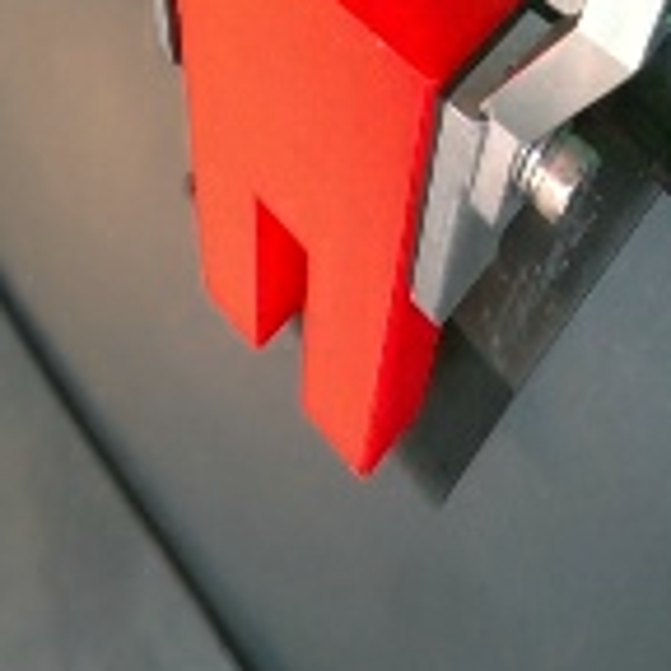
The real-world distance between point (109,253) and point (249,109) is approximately 18.9cm.
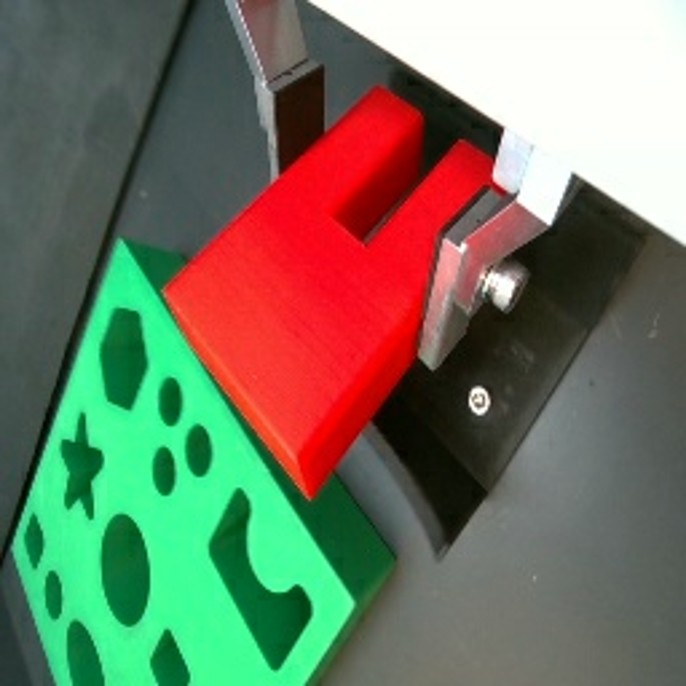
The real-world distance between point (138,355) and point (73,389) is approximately 4.8cm.
